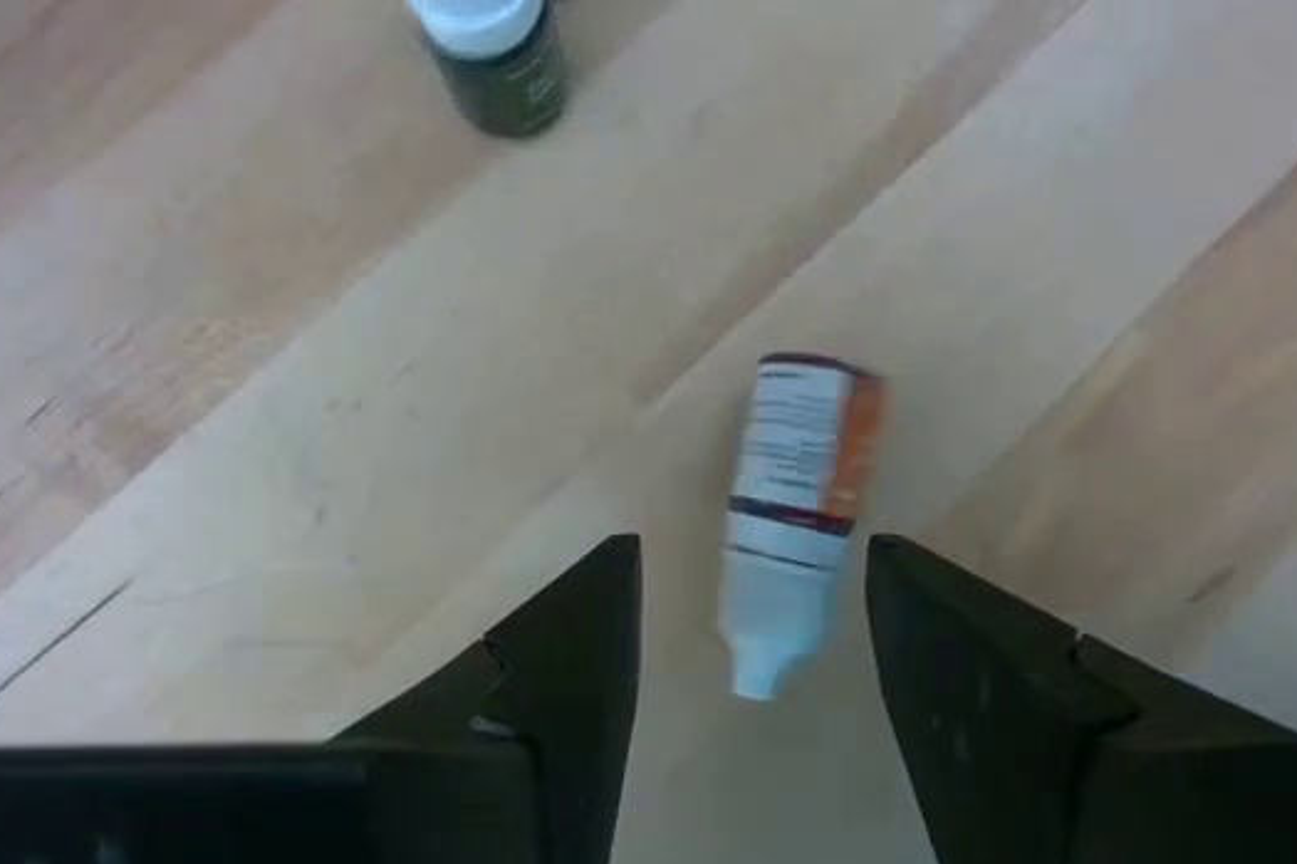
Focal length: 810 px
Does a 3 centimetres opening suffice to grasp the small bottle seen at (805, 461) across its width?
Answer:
Yes
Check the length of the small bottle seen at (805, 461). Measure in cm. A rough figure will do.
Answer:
5 centimetres
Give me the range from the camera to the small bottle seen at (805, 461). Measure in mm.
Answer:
111 millimetres
